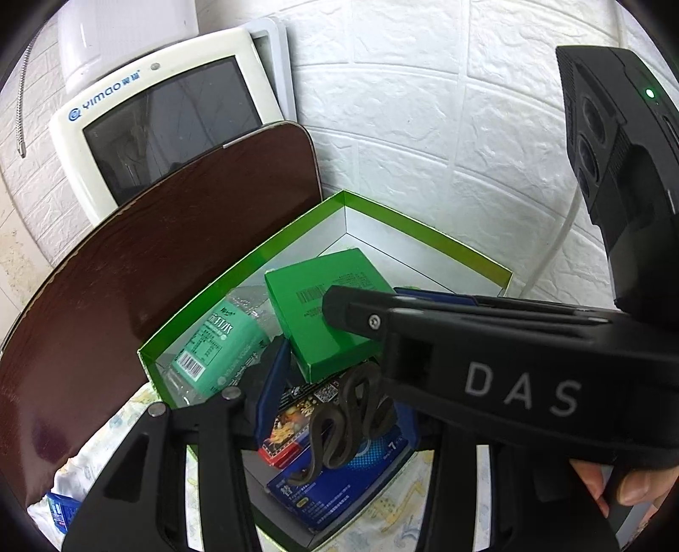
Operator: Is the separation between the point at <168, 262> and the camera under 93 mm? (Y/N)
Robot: N
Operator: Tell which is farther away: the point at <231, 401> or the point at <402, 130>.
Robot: Comparing the point at <402, 130> and the point at <231, 401>, the more distant object is the point at <402, 130>.
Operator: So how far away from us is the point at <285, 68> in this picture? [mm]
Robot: The point at <285, 68> lies at roughly 211 mm from the camera.
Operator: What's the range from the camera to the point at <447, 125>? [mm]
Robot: The depth of the point at <447, 125> is 199 mm.
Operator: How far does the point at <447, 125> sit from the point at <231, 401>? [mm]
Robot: Going straight from the point at <231, 401> to the point at <447, 125> covers 260 mm.
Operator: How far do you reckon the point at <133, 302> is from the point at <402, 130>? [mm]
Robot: The segment joining the point at <133, 302> and the point at <402, 130> has a length of 301 mm.
